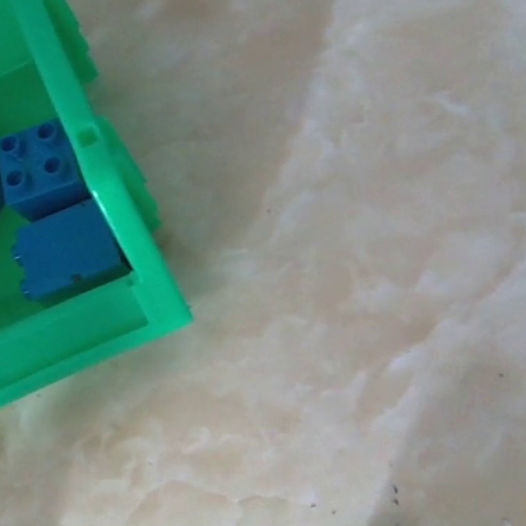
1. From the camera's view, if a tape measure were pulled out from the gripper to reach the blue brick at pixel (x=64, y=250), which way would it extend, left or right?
left
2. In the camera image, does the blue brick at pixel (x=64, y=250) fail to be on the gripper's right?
yes
